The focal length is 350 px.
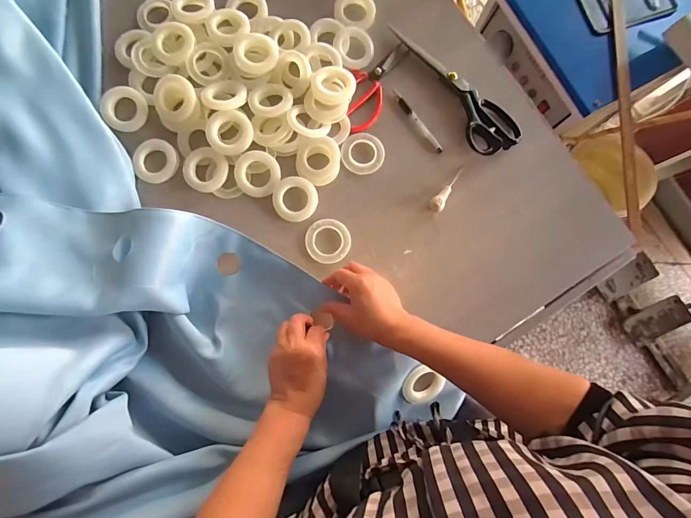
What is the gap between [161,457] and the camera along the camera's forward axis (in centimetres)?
42.7

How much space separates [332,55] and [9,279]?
0.544 m

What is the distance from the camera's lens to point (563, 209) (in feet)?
1.867

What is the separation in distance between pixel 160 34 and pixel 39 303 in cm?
45.2

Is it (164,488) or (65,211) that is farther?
(65,211)

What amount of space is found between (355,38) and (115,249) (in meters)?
0.508

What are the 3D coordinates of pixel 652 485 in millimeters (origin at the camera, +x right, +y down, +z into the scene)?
(180, 133, 205)

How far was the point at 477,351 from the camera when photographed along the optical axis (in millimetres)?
387

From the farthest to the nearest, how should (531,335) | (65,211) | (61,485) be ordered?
(531,335), (65,211), (61,485)

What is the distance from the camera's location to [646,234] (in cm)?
148.6

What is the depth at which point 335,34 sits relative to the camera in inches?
23.65

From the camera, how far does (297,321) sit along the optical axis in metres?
0.466

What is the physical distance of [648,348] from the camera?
1385 mm

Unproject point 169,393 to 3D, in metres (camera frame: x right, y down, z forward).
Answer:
(-0.243, 0.185, 0.481)

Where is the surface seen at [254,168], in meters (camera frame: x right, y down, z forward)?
(-0.146, -0.145, 0.560)

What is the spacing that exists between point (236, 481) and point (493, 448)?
0.264m

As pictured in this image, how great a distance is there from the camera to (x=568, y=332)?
4.533 feet

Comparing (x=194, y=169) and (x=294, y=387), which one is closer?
(x=294, y=387)

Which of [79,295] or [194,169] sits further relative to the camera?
[194,169]

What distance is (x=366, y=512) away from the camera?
0.256 metres

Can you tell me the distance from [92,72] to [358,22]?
1.490 feet

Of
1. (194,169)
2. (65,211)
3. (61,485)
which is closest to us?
(61,485)

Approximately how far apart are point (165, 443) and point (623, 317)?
163.4 cm
